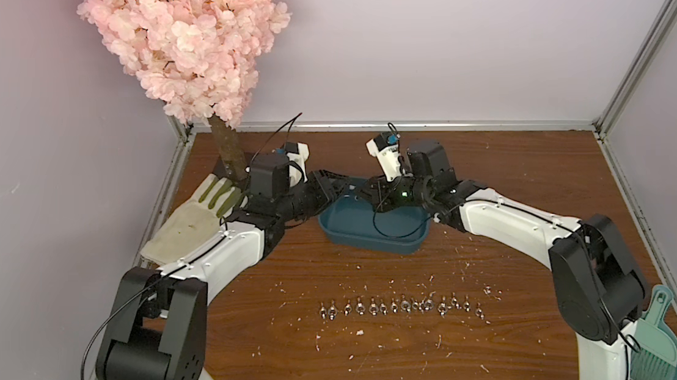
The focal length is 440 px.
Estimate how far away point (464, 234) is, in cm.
70.1
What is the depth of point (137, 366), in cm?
45.6
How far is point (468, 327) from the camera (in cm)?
87.9
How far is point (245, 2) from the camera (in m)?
0.761
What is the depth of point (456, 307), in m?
0.893
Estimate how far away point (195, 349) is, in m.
0.480
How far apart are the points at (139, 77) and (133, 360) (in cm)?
44.6
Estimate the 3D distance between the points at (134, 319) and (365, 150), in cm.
49.6
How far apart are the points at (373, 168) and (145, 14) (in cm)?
45.0
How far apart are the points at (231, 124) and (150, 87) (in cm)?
20.8
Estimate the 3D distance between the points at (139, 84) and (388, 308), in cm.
61.6
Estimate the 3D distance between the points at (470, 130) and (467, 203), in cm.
60.4
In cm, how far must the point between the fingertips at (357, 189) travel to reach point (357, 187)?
1.1
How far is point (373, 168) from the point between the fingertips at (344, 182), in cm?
8.1
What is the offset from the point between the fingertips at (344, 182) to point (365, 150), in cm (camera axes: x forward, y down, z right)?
-4.2, -6.3, 4.2
